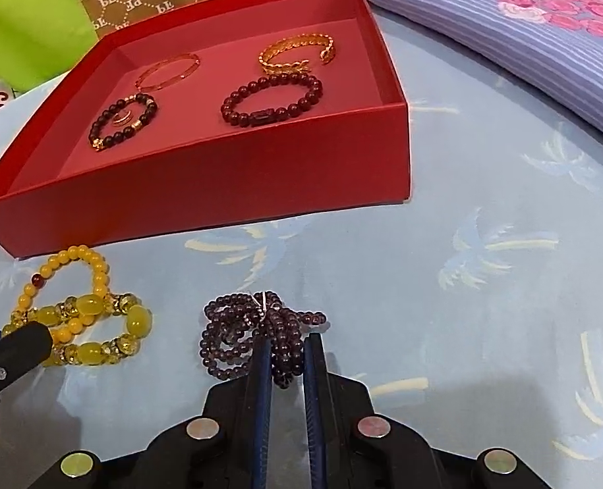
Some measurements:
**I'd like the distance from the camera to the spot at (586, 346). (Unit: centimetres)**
11.6

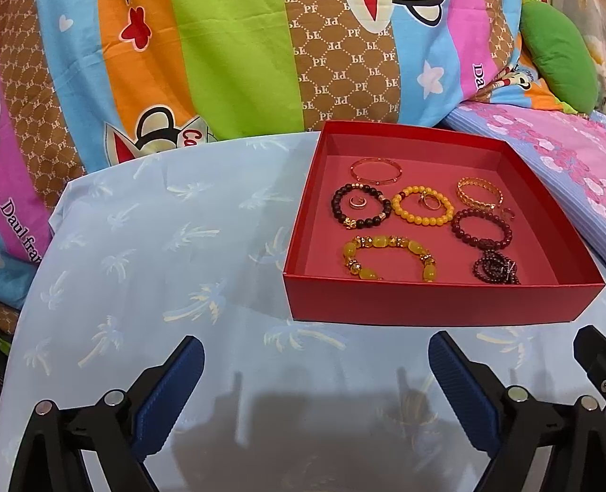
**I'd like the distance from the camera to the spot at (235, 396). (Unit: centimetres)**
15.9

